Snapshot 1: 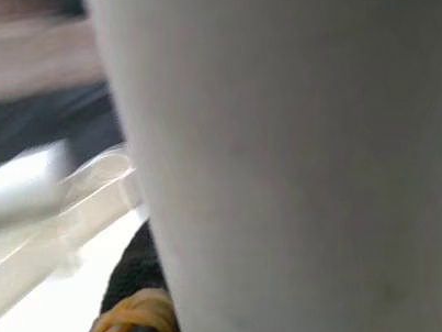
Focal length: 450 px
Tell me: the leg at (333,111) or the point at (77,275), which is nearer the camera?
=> That would be the leg at (333,111).
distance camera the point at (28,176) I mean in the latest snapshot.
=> The camera is 345mm from the point at (28,176).
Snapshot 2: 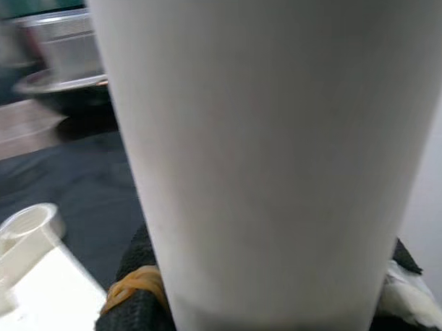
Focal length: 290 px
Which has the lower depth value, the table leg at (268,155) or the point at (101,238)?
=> The table leg at (268,155) is closer.
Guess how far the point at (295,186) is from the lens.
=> That's 48mm.
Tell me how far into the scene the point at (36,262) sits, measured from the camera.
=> Roughly 289mm from the viewpoint.
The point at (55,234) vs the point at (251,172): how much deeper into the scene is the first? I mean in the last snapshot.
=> 269mm more distance.
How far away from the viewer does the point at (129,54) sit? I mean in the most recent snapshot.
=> Somewhere near 45mm.
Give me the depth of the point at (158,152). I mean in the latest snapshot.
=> Estimated at 51mm.
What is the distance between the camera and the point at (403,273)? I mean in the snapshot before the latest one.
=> About 51mm from the camera.
